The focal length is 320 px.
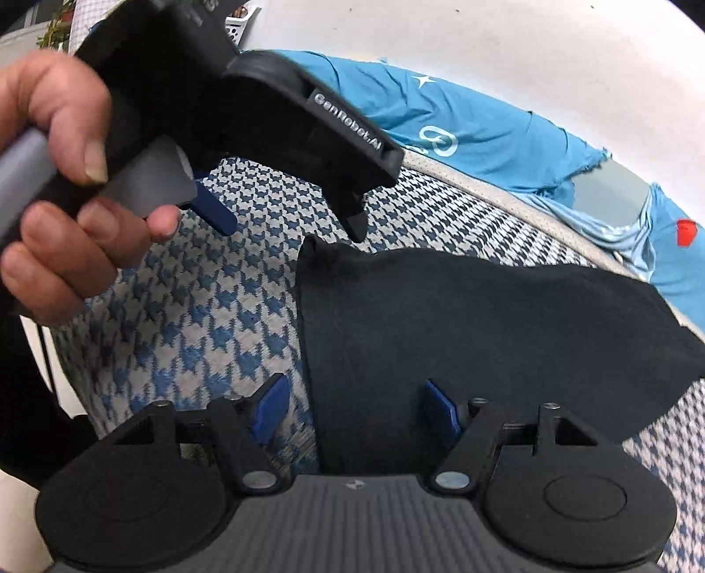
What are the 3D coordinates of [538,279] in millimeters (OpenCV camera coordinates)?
(168, -25, 267)

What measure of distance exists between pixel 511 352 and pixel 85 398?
0.276 m

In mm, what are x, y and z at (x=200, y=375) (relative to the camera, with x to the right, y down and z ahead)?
(-82, 37, 160)

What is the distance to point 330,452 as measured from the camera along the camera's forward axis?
0.137 meters

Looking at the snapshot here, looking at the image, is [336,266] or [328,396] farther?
[336,266]

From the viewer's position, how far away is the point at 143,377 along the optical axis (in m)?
0.154

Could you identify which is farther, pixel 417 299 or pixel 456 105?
pixel 456 105

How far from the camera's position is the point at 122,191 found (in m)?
0.097

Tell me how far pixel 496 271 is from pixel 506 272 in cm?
1.2

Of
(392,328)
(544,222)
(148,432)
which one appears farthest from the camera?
(544,222)

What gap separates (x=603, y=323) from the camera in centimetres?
24.0

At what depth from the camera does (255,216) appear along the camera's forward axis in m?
0.304

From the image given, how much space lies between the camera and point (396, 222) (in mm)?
351

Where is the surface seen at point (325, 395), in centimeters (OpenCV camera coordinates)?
(-1.4, 4.4, 15.9)

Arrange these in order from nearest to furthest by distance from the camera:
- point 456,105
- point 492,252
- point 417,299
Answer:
point 417,299 → point 492,252 → point 456,105

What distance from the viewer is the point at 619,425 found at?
172 millimetres

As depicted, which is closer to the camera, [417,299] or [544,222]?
[417,299]

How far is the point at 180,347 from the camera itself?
171 millimetres

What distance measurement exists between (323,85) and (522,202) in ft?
1.471

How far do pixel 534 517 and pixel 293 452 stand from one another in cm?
11.8

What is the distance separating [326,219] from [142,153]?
23.8 centimetres

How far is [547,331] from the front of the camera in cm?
22.4

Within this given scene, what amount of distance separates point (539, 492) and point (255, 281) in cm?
21.5
